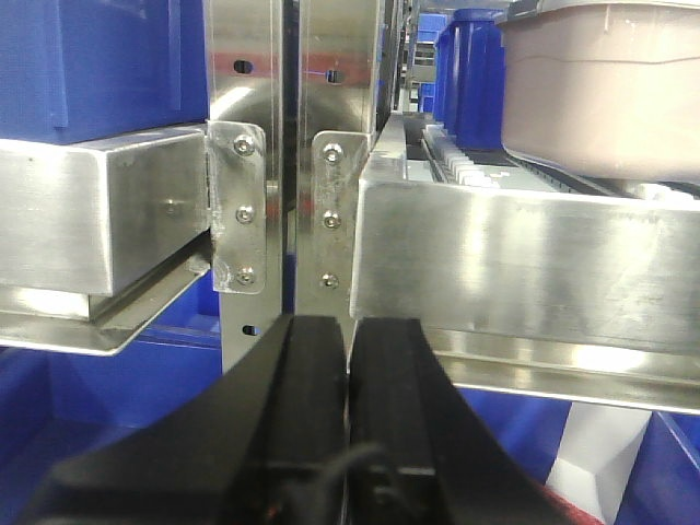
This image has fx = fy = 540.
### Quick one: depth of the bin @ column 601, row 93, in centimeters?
Approximately 43.5 cm.

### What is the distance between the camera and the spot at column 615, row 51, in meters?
Approximately 0.422 m.

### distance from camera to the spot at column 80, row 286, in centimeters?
Approximately 26.2 cm.

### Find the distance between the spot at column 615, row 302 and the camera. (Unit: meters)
Approximately 0.247 m.

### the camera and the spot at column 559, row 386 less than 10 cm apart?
No.

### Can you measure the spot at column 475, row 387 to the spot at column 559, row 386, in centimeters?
Approximately 4.0 cm.

